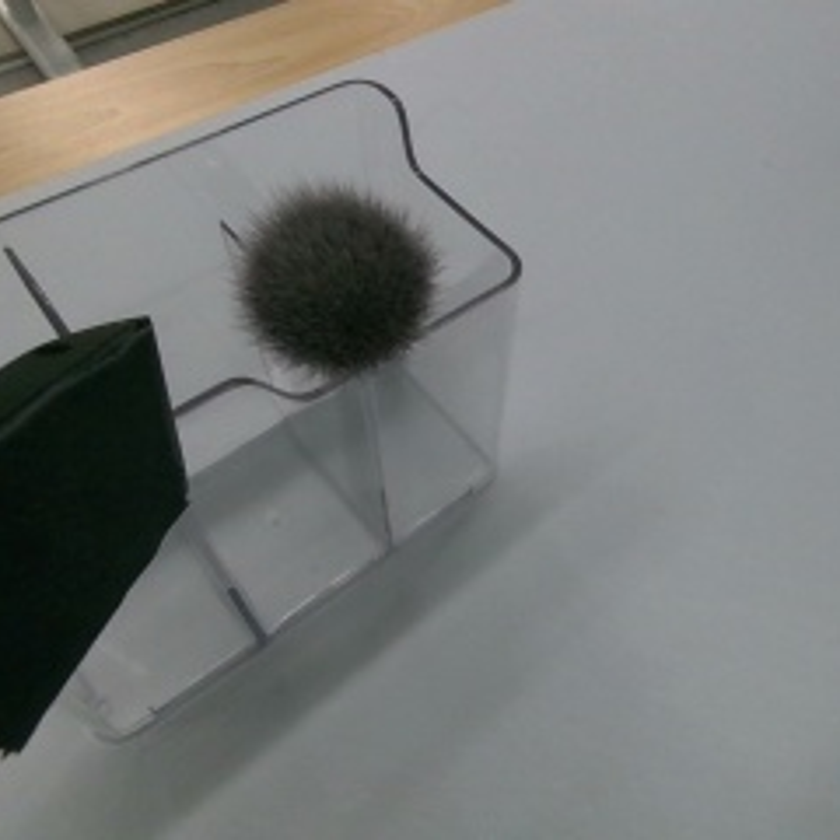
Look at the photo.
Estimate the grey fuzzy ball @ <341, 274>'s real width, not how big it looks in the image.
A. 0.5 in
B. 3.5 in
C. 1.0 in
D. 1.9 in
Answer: C.
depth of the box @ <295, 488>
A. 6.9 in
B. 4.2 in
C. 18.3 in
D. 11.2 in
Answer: A.
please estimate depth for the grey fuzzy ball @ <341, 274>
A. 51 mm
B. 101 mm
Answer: B.
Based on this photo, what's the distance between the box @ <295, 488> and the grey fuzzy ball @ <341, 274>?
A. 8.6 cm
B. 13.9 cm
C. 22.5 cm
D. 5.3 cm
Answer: A.
